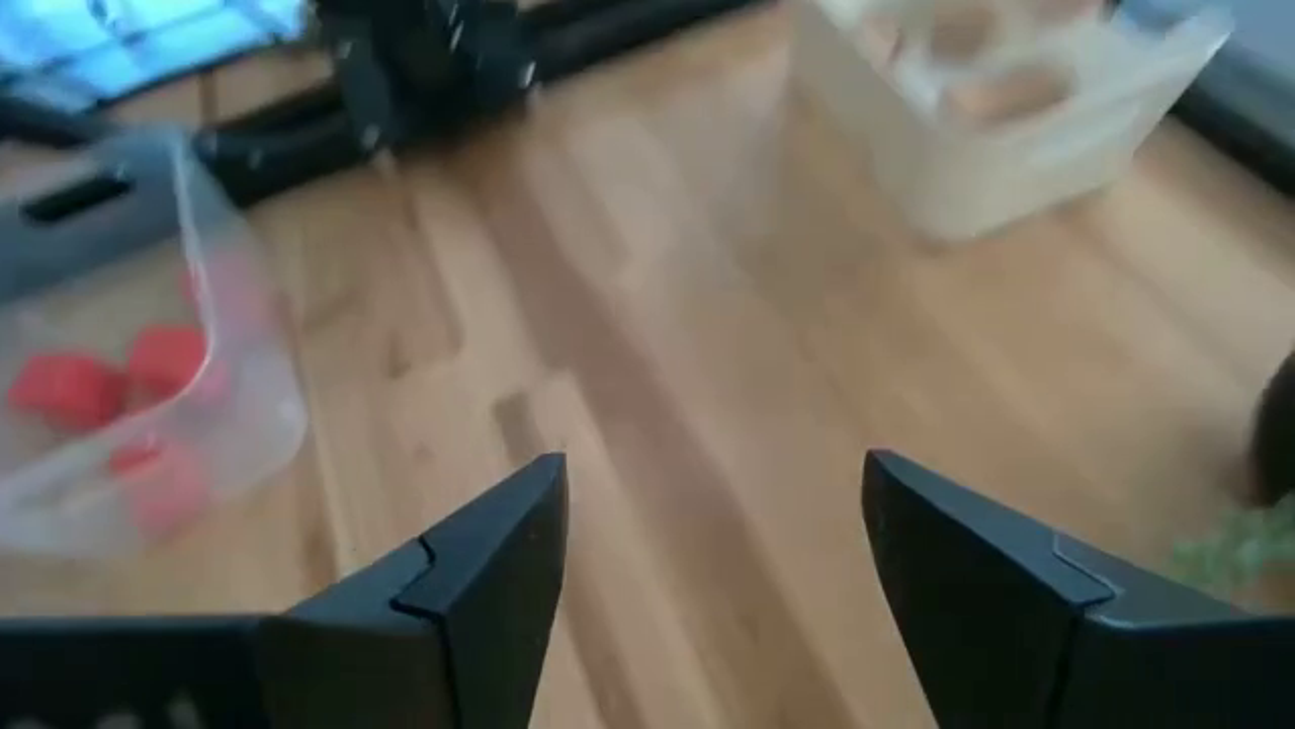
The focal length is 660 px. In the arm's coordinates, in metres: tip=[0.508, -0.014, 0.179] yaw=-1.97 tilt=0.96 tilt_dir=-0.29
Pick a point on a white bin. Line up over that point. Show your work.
White bin: pixel (968, 175)
Spot straight below the gripper: (753, 668)
Offset right in the image ≈ 0.113 m
Offset up in the image ≈ 0.195 m
Image right, in the arm's axes = (cos(yaw), sin(yaw)) = (cos(-1.97), sin(-1.97)) = (-0.389, -0.921)
Image up, in the arm's axes = (-sin(yaw), cos(yaw)) = (0.921, -0.389)
Move = offset right × image right + offset up × image up = 0.113 × (-0.389, -0.921) + 0.195 × (0.921, -0.389) = (0.136, -0.180) m
Goal = tip + move = (0.508, -0.014) + (0.136, -0.180) = (0.644, -0.194) m
Length of the move = √(0.136² + (-0.180)²) = 0.226 m
Lined up before moving (within 0.02 m)? 0.226 ≥ 0.02, so no
